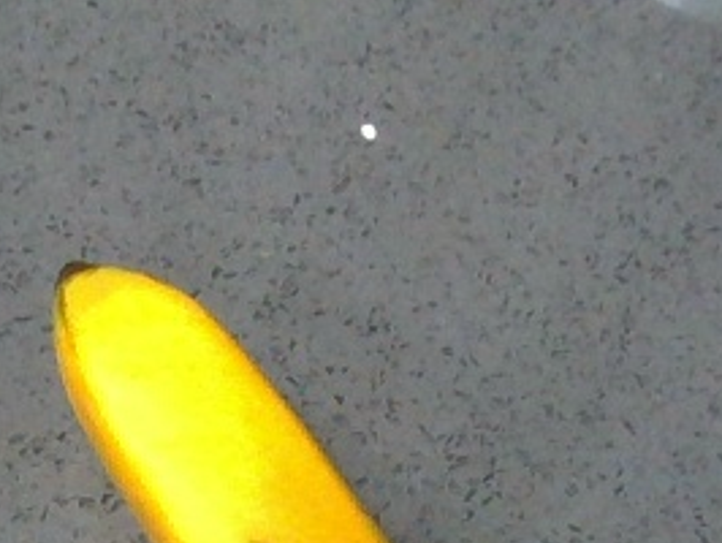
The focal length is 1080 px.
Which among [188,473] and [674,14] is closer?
[188,473]

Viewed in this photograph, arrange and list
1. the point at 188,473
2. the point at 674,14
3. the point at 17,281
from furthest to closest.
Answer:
the point at 674,14 > the point at 17,281 > the point at 188,473

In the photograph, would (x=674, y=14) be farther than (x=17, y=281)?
Yes

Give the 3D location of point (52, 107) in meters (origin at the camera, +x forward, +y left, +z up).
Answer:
(0.268, 0.077, 0.042)

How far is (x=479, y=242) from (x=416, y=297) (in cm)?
2.3

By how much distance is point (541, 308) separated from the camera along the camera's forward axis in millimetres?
254

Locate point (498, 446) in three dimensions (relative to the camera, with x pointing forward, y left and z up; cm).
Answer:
(23.0, -2.8, -3.7)

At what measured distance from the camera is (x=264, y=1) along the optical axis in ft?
0.996

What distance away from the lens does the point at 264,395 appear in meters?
0.192

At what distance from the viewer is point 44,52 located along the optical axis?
0.916ft

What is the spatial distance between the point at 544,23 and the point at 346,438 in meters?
0.146

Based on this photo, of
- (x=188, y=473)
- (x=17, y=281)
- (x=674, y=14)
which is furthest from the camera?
(x=674, y=14)

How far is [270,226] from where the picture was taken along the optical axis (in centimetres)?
25.6

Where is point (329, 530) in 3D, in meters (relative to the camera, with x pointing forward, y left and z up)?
(0.175, 0.005, -0.042)

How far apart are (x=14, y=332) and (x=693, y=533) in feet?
0.479

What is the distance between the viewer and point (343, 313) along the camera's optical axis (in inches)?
9.62

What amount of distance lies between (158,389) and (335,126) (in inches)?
4.35

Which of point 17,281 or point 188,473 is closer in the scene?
point 188,473

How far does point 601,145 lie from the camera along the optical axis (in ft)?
0.951

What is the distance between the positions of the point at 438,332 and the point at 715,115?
0.351ft

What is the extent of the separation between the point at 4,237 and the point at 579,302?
0.434 feet

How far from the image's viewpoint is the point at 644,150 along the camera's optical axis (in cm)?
29.1

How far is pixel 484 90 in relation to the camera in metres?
0.295
